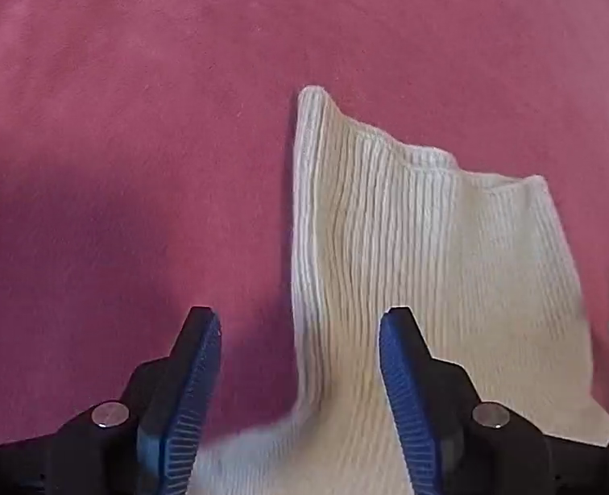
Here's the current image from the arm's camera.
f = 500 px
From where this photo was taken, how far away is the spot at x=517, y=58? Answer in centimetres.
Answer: It's roughly 33.4 cm from the lens.
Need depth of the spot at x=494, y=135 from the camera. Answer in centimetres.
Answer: 28.5 cm from the camera.
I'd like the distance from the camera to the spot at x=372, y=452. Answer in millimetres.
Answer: I'd estimate 174 mm.
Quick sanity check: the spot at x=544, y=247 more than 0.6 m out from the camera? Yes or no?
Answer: no
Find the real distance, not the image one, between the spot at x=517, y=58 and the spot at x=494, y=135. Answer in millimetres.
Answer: ~101 mm
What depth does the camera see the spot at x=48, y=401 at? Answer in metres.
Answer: About 0.128 m.
